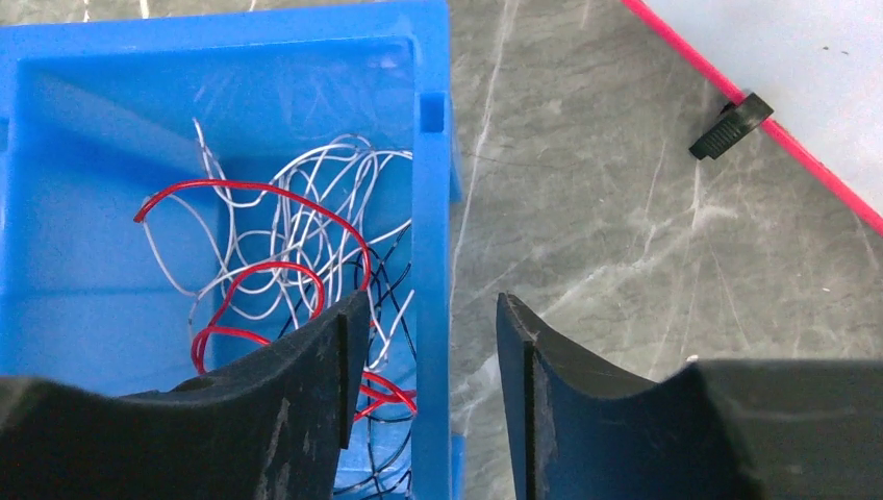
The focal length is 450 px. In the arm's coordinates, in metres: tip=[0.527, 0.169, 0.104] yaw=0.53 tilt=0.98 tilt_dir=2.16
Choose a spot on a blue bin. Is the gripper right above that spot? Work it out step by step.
Blue bin: pixel (108, 83)
Spot straight below the gripper: (432, 304)
Gap right in the picture ~ -0.116 m
Gap up in the picture ~ 0.077 m
Picture right, in the arm's axes = (cos(yaw), sin(yaw)) = (cos(0.53), sin(0.53)) = (0.863, 0.506)
Picture up, in the arm's axes = (-sin(yaw), cos(yaw)) = (-0.506, 0.863)
Move = gap right * picture right + gap up * picture up = -0.116 * (0.863, 0.506) + 0.077 * (-0.506, 0.863) = (-0.139, 0.008) m
Goal = tip + move = (0.527, 0.169) + (-0.139, 0.008) = (0.388, 0.177) m
Length of the move = sqrt((-0.139)**2 + 0.008**2) = 0.139 m
Lined up (within 0.02 m)? 0.139 >= 0.02, so no
